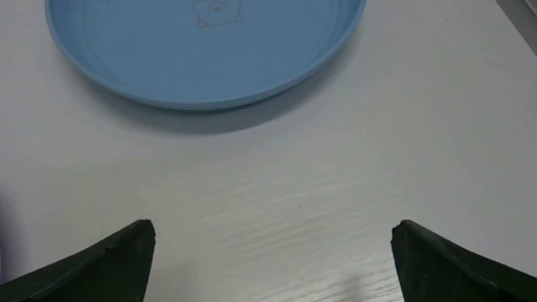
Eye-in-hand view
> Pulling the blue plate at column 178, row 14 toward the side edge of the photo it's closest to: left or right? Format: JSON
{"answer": "left"}
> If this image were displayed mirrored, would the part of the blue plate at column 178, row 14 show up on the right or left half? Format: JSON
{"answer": "right"}
